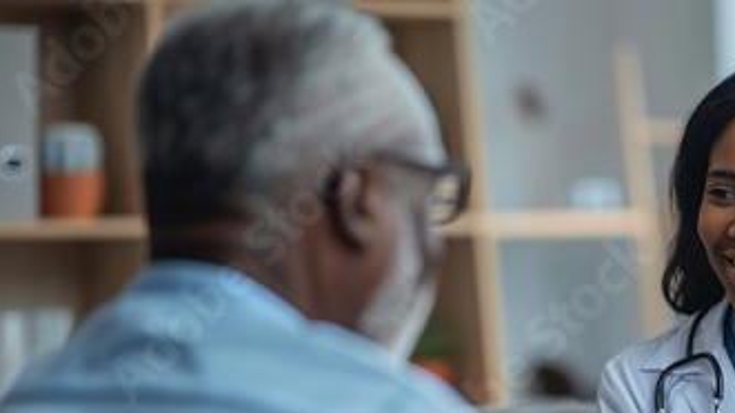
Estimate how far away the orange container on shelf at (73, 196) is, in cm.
346.3
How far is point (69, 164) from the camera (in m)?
3.46
